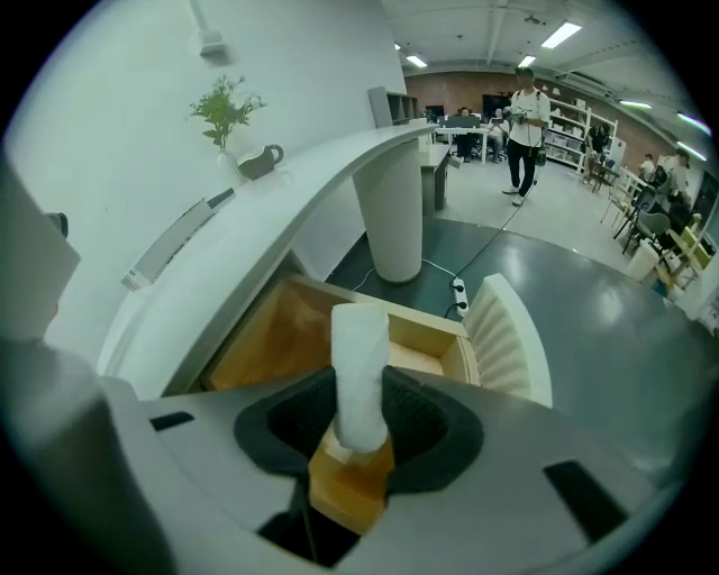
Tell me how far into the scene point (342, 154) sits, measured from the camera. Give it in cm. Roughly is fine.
24 cm
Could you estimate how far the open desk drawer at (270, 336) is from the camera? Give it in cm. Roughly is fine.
27 cm
